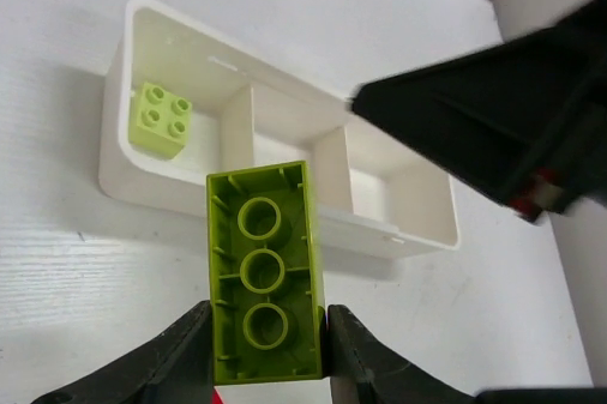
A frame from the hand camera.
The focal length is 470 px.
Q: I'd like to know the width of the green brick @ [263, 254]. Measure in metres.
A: Roughly 0.03 m.
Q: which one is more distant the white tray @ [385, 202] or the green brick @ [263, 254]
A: That's the white tray.
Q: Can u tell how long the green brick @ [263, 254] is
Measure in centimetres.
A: It measures roughly 6 cm.
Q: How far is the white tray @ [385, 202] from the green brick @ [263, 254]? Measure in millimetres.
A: About 312 mm apart.
